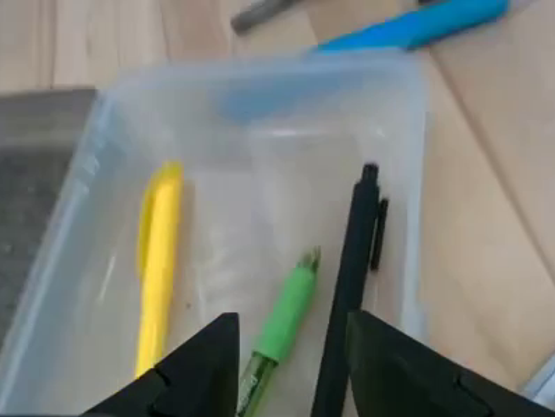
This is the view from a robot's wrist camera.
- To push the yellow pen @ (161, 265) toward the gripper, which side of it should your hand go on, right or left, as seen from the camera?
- left
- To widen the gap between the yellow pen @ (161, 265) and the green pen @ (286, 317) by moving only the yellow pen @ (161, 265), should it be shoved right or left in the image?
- left
